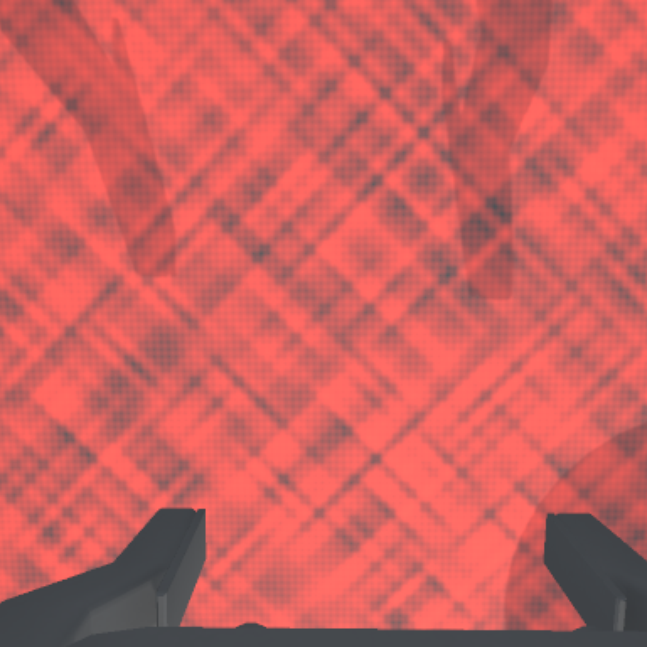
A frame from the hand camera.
remaining gripper advance to pixel (443,464) (centimeters): 3.1
finger alignment to pixel (443,464) (centimeters; count left and up as positive): [-1.9, +0.2]
